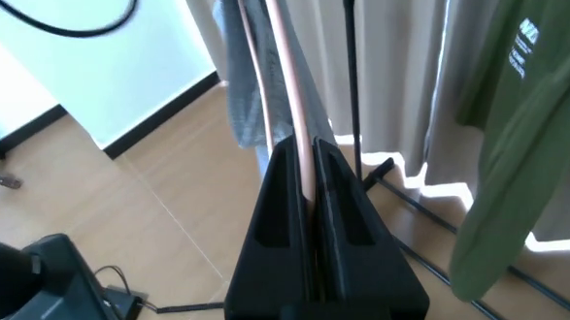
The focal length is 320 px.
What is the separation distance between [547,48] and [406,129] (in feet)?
2.314

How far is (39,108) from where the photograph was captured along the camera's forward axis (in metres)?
2.042

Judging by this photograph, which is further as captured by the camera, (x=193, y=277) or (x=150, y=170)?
(x=150, y=170)

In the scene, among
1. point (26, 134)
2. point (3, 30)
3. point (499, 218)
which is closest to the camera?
point (499, 218)

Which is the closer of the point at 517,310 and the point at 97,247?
the point at 517,310

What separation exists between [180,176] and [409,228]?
3.510 feet

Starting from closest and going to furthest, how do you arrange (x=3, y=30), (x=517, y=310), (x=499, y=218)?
(x=499, y=218) → (x=517, y=310) → (x=3, y=30)

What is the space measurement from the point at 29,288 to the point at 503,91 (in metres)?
0.754

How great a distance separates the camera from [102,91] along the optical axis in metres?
1.610

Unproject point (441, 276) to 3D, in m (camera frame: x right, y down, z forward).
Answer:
(0.481, 0.360, 0.959)

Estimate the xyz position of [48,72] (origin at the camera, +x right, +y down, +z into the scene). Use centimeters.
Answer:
(-107.7, -39.9, 140.3)

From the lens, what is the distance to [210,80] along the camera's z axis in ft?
6.242

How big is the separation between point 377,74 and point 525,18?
21.03 inches

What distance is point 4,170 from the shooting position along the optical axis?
6.423 ft

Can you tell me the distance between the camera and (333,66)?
111.1 centimetres

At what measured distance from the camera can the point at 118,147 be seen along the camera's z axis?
176.7 cm

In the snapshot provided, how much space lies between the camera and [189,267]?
4.019 ft

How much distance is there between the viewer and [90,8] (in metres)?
1.402

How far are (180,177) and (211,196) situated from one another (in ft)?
0.769

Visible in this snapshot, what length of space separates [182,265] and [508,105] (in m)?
1.178

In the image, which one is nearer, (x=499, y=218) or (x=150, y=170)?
(x=499, y=218)

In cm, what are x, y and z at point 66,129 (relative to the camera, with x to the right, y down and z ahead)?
(-144.9, -20.3, 205.2)

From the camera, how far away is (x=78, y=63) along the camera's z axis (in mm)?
1474
